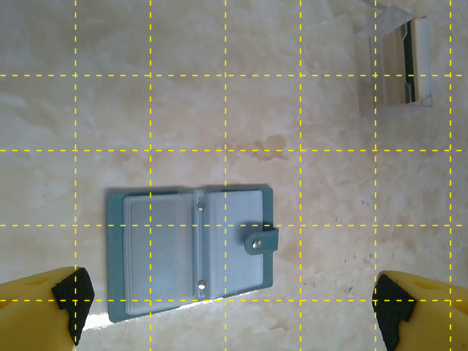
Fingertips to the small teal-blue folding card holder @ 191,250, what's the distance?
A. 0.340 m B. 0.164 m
B
